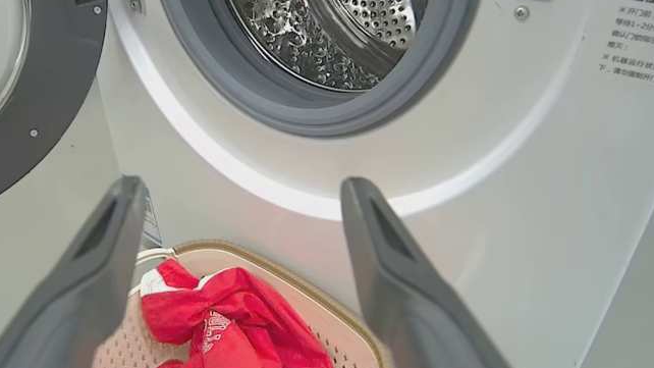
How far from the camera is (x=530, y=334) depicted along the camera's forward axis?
1.310ft

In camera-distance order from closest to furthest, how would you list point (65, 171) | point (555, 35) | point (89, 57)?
point (555, 35), point (89, 57), point (65, 171)

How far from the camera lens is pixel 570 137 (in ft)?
1.023

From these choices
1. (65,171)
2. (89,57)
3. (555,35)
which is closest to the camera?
(555,35)

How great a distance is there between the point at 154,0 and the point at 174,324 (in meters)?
0.328

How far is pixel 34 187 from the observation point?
33.10 inches

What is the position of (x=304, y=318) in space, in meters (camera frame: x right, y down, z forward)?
(-0.025, 0.133, 0.515)

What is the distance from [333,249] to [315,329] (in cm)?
9.2

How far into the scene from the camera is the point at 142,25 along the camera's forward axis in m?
0.495

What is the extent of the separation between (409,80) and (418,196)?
0.302 feet

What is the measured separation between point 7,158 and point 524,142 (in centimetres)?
43.1

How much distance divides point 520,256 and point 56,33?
1.384 feet

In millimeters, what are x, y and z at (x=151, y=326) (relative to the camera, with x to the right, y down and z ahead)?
(-179, 147, 501)

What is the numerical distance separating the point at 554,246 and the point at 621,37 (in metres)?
0.136

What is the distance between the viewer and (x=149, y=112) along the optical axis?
0.535 m

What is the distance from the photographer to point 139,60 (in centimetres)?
51.3

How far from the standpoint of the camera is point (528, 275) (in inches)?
14.76

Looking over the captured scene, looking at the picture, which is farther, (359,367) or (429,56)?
(359,367)

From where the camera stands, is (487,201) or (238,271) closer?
(487,201)

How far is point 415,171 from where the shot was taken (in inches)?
15.70

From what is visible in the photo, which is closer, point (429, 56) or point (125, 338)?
point (429, 56)

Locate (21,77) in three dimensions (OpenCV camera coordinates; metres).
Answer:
(-0.277, -0.096, 0.409)

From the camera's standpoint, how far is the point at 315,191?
1.543 feet
